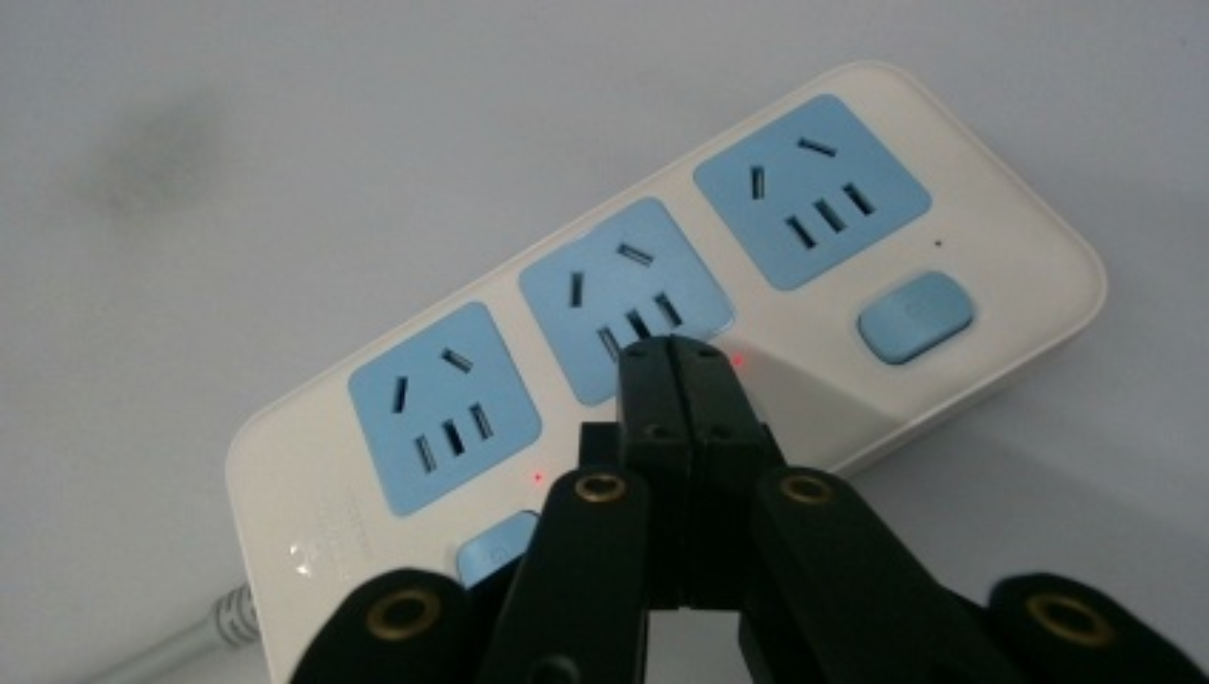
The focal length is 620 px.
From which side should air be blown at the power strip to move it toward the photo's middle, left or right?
right
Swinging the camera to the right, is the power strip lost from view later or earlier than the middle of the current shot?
later
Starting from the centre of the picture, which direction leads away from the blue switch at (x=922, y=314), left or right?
left
